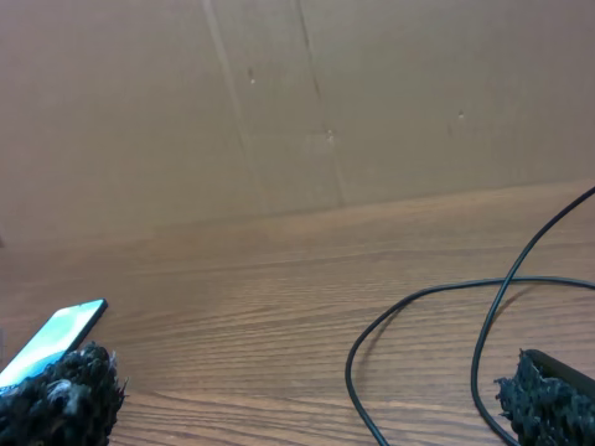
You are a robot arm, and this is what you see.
i need the depth for point (15, 228)
Around 89.4 cm
i need the depth for point (248, 200)
Around 70.0 cm
i need the depth for point (311, 238)
Around 59.2 cm
i need the depth for point (320, 162)
Around 63.3 cm
i need the depth for point (591, 20)
Around 45.5 cm
i need the depth for point (88, 390)
Around 8.5 cm
